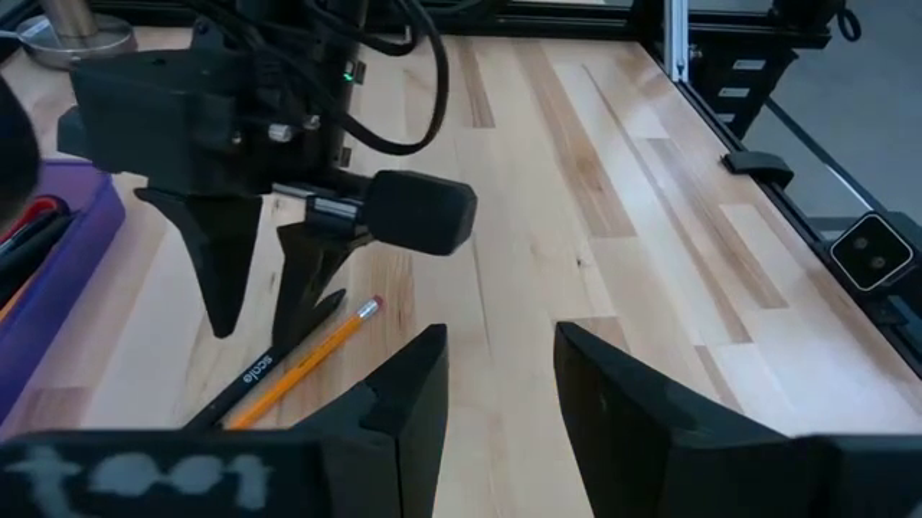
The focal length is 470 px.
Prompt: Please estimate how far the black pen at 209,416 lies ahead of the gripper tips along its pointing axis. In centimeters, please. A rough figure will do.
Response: Approx. 10 centimeters.

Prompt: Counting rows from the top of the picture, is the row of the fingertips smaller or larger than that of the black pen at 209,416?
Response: Smaller.

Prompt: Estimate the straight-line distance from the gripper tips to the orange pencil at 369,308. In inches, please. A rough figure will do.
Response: About 8 inches.

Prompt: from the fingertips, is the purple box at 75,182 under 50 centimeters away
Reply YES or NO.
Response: YES

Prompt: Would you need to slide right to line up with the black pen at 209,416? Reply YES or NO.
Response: NO

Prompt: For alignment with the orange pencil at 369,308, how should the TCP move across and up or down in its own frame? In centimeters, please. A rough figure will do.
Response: Left: 7 centimeters, then down: 7 centimeters.

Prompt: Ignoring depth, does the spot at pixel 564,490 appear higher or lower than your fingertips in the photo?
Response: Lower.

